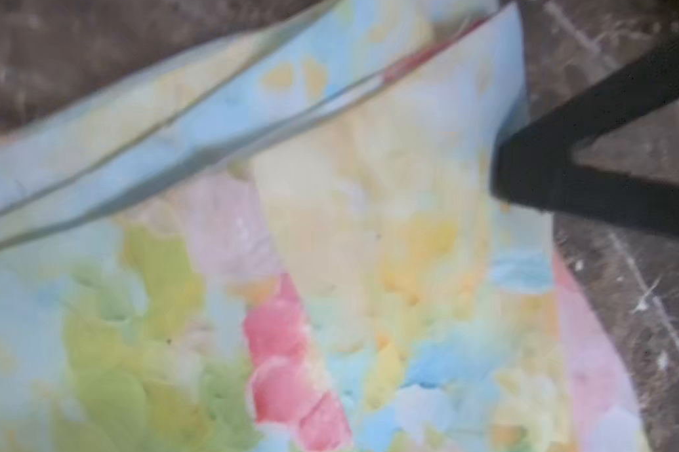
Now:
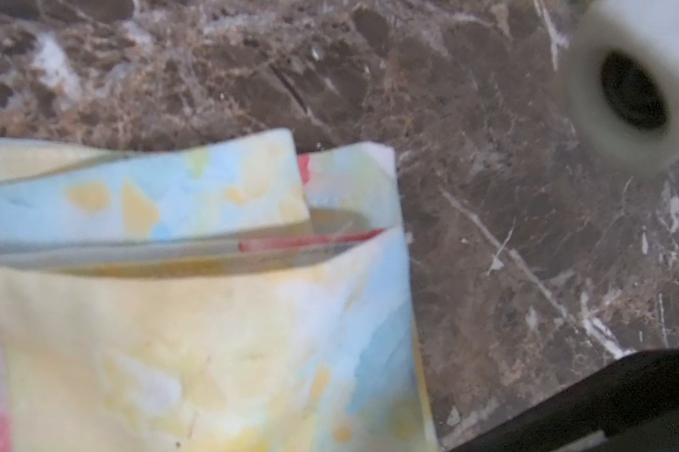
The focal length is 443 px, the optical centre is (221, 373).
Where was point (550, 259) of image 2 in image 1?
out of view
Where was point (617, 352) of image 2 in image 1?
out of view
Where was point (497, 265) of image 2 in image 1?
[642, 307]
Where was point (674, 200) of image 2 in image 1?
out of view
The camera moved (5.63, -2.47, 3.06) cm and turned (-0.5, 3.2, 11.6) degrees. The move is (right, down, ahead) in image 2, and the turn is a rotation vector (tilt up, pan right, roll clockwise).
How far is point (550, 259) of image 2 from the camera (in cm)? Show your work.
Match in image 1: out of view, so can't triangulate
Depth by eye ≈ 18.6 cm
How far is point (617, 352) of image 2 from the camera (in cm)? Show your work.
Match in image 1: out of view, so can't triangulate
Depth by eye ≈ 20.1 cm
